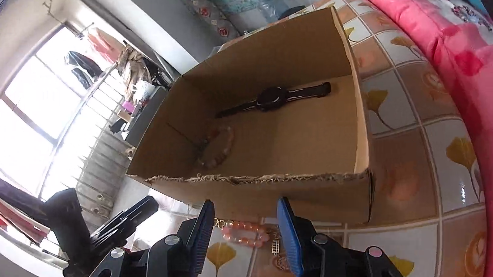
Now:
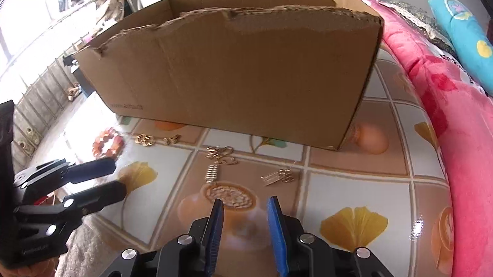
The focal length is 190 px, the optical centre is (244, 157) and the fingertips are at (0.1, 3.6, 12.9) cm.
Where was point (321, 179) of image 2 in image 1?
[358, 238]
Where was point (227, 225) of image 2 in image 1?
out of view
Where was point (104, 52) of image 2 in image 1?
[153, 183]
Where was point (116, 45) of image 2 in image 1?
[160, 182]
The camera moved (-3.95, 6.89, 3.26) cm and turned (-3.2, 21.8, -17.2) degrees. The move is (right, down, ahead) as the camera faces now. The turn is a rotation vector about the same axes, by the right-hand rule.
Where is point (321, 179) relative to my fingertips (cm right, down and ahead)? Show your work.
Match in image 1: (358, 238)
Lens distortion: too large to triangulate
Depth by eye ≈ 13.9 cm
Right of the camera ≈ 6.0 cm
Down from the camera ≈ 1.7 cm
Offset = (right, down, depth) − fingertips = (6.0, 1.7, 13.9) − (0.1, 3.6, 12.9) = (5.9, -1.9, 1.0) cm
Would closing now pinch that exact spot? no
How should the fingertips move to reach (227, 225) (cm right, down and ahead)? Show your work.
Match in image 1: out of view, so can't triangulate
Depth by eye ≈ 13.0 cm
Right of the camera ≈ -1.2 cm
Down from the camera ≈ 4.9 cm
Offset = (right, down, depth) − fingertips = (-1.2, 4.9, 13.0) − (0.1, 3.6, 12.9) = (-1.3, 1.3, 0.1) cm
Would closing now pinch that exact spot? maybe
